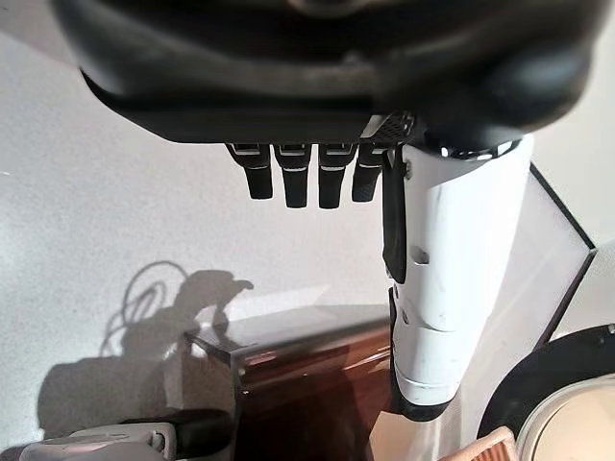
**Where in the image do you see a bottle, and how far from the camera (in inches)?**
Bottle not visible.

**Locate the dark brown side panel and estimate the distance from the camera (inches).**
(297, 385), 10.1 inches

